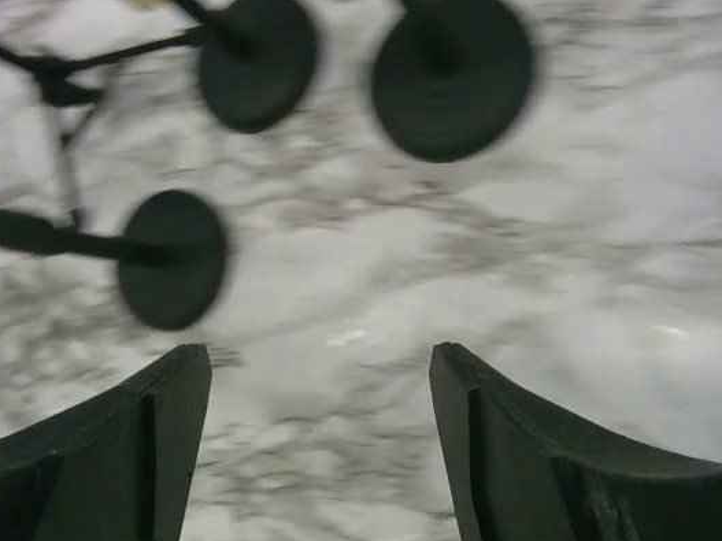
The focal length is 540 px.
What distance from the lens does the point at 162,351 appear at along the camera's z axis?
411 millimetres

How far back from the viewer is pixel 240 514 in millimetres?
367

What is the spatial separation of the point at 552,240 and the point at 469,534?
0.231 m

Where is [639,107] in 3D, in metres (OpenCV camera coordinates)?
(0.154, -0.090, 0.304)

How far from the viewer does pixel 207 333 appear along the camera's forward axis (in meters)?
0.396

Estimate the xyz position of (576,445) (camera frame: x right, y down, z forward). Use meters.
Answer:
(0.031, 0.025, 0.077)

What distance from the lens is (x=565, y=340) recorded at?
0.303 meters

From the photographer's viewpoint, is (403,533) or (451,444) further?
(403,533)

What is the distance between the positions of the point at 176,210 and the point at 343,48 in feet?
0.558

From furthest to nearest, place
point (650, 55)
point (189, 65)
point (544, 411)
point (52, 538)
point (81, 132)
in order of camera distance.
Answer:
point (81, 132) → point (189, 65) → point (650, 55) → point (544, 411) → point (52, 538)

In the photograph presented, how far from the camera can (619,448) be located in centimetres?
7.5

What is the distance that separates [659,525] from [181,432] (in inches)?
3.90

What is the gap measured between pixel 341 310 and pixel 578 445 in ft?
0.931

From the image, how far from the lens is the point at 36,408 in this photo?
457 mm

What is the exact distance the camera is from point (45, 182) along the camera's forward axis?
1.596 feet

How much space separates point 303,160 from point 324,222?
4.9 cm

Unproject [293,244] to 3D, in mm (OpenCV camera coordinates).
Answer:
(-47, -18, 377)

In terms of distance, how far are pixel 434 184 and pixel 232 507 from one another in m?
0.262

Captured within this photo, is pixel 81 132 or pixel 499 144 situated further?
pixel 81 132

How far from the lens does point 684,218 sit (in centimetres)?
28.8

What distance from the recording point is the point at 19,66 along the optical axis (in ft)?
1.270

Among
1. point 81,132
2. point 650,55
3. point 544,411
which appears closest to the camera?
point 544,411
